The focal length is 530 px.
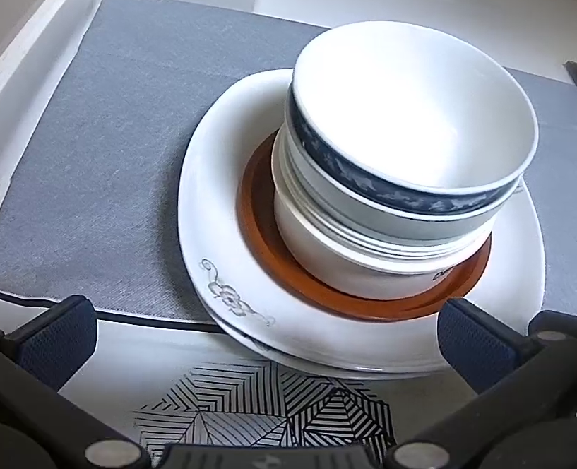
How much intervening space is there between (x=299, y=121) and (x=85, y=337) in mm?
134

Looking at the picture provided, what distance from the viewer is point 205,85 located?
0.370 m

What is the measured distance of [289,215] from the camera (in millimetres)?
257

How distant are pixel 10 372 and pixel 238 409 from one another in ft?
0.571

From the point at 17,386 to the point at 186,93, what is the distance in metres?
0.311

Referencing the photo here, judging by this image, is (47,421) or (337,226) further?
(337,226)

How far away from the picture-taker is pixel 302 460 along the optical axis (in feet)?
0.207

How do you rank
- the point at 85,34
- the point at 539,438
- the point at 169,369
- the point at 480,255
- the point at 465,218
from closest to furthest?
the point at 539,438
the point at 465,218
the point at 169,369
the point at 480,255
the point at 85,34

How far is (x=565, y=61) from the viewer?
0.538m

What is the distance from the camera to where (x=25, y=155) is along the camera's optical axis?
298mm

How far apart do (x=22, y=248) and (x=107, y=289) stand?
5.5cm

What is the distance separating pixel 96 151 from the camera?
0.314 m

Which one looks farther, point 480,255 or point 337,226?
point 480,255

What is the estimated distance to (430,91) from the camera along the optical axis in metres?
0.259

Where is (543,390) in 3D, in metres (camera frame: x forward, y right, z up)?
(0.078, 0.041, -0.026)

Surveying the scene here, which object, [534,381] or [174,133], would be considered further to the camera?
[174,133]

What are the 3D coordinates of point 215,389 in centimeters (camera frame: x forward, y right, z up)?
(24.8, -3.4, -7.5)

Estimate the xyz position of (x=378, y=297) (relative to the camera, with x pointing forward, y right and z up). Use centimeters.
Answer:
(26.3, 4.5, -3.2)

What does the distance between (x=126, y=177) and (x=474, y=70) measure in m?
0.207

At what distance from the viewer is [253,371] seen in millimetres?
258

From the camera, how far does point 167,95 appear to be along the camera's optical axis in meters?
0.356

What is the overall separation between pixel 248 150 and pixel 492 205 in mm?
144

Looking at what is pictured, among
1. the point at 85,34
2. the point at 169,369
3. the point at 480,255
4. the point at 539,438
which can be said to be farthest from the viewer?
the point at 85,34
